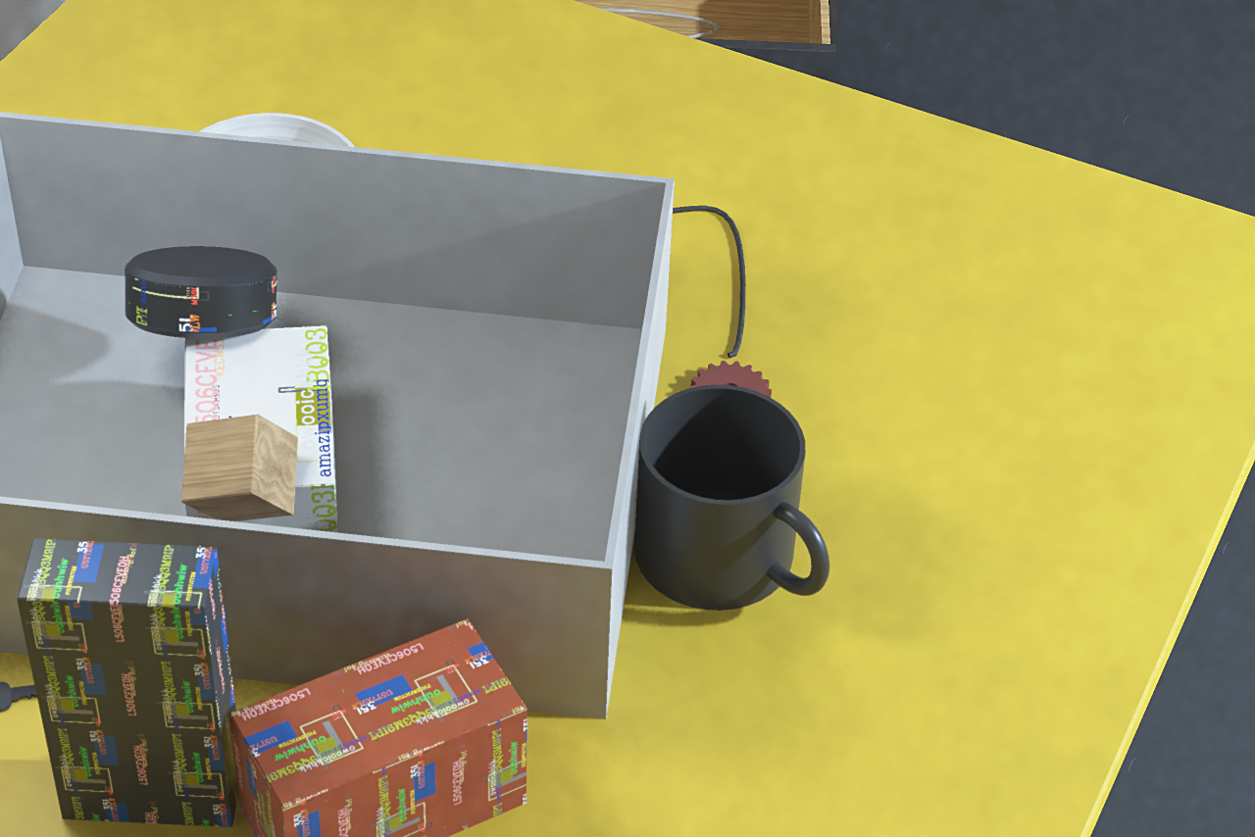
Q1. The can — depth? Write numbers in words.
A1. One hundred forty-five centimetres.

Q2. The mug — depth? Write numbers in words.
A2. One hundred thirty-nine centimetres.

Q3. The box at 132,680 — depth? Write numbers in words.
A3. One hundred twenty-four centimetres.

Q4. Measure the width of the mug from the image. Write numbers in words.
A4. Nine centimetres.

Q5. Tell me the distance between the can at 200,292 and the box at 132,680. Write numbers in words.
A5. Twenty-eight centimetres.

